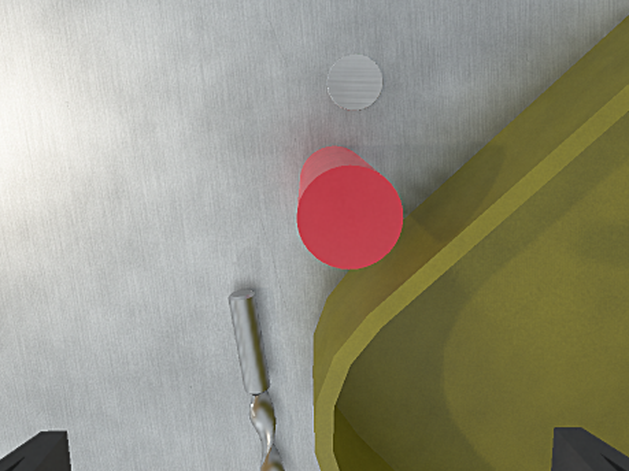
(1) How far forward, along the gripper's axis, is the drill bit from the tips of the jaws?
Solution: Roughly 152 mm
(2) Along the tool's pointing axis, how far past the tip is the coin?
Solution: Roughly 164 mm
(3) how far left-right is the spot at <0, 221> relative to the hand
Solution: Left 140 mm
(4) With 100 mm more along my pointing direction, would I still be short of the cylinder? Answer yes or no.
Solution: No
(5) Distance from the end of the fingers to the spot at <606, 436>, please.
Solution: Roughly 236 mm
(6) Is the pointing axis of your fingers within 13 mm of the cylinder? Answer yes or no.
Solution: No
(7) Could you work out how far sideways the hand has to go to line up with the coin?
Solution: Right 22 mm
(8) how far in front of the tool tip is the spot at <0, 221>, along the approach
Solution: Roughly 167 mm
